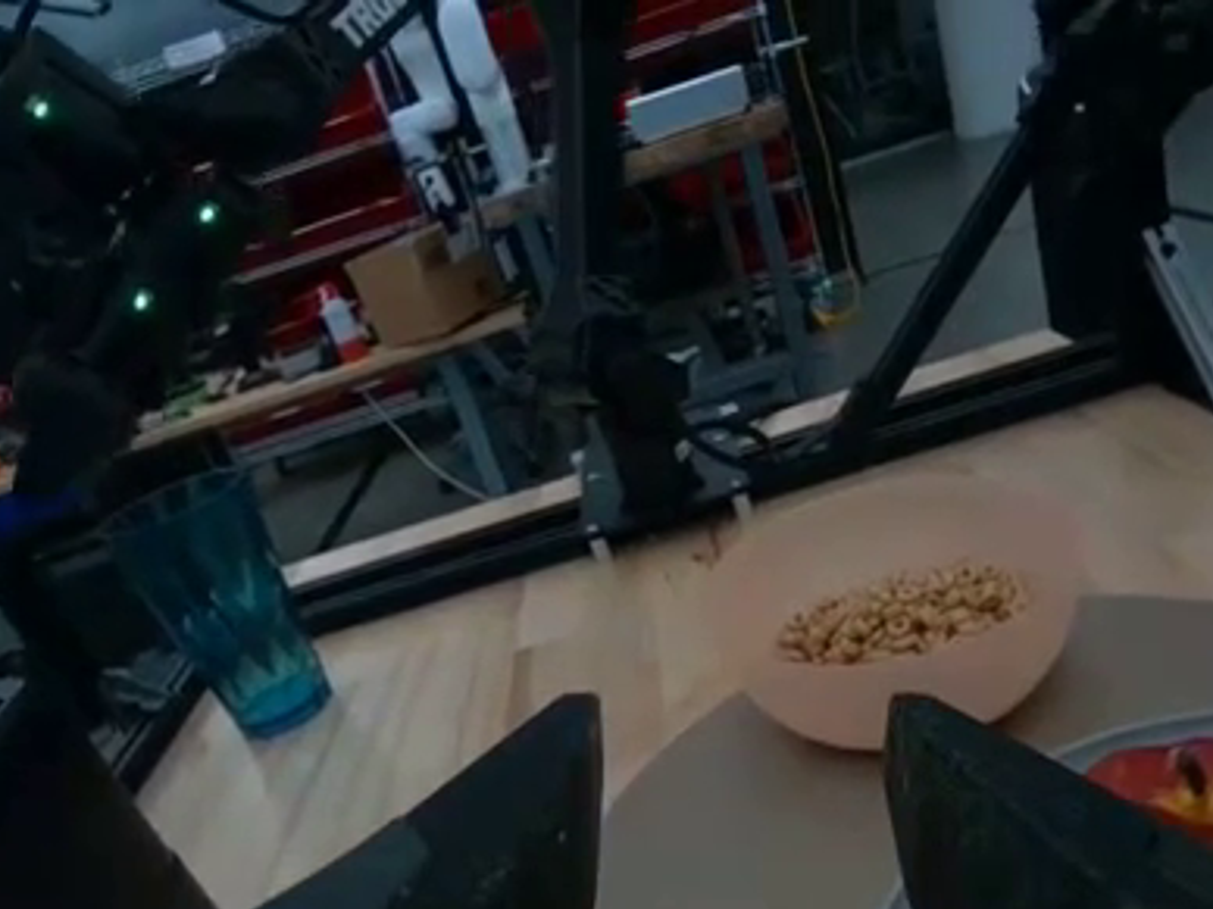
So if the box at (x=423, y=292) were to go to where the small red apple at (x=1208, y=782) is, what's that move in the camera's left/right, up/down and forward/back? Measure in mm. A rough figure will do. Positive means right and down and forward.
776, 780, -2351
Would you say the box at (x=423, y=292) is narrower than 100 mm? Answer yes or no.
No.
